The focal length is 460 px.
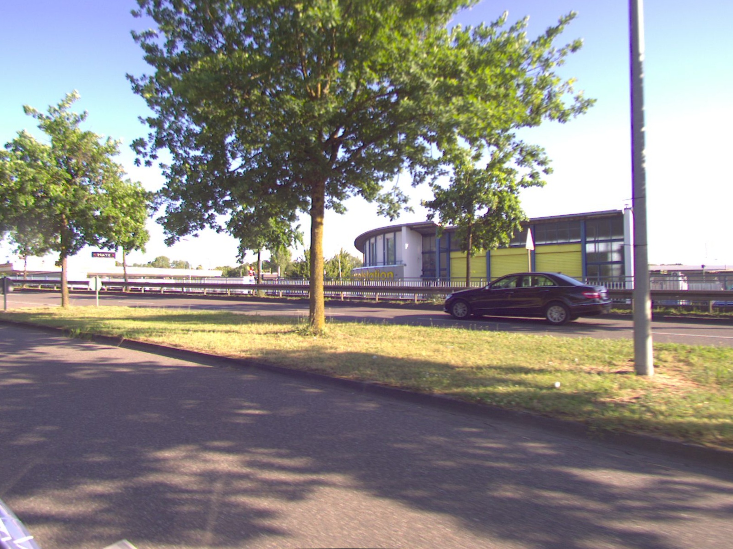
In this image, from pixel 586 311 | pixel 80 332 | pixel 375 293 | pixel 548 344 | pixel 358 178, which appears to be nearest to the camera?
pixel 548 344

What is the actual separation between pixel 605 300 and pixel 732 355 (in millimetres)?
5384

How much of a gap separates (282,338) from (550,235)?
85.6ft

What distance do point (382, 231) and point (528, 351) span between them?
2936 centimetres

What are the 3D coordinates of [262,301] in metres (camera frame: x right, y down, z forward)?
(-5.36, 1.36, 23.29)

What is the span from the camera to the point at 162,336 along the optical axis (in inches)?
364

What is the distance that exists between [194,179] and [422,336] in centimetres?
654

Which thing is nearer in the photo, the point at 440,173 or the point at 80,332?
the point at 440,173

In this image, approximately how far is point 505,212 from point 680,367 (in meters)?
12.3

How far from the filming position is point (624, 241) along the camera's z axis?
1106 inches

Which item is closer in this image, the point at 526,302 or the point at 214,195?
the point at 214,195

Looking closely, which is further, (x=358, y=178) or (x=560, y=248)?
(x=560, y=248)

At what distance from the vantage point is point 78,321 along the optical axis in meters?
12.3

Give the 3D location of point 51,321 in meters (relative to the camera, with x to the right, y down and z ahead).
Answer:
(-8.69, 1.28, 12.30)

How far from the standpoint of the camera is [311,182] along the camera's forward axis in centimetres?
1094

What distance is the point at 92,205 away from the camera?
15786mm

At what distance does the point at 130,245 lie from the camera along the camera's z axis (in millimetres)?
30498

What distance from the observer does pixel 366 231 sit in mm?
37077

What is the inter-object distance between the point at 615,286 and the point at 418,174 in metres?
6.83

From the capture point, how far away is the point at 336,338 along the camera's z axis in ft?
29.8

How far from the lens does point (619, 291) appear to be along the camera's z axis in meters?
12.0

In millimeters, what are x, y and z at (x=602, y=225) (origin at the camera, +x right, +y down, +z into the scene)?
(14691, -2957, 29061)

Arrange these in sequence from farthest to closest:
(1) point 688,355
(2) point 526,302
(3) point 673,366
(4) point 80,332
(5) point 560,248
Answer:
(5) point 560,248, (2) point 526,302, (4) point 80,332, (1) point 688,355, (3) point 673,366
